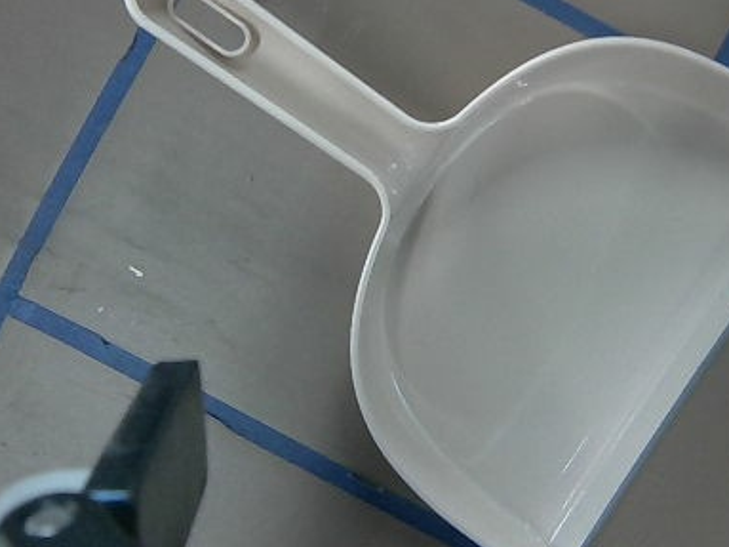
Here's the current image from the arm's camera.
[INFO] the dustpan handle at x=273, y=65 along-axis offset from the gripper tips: 20 centimetres
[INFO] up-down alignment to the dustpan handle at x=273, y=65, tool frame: 3 centimetres up
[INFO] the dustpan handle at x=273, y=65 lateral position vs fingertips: 7 centimetres left
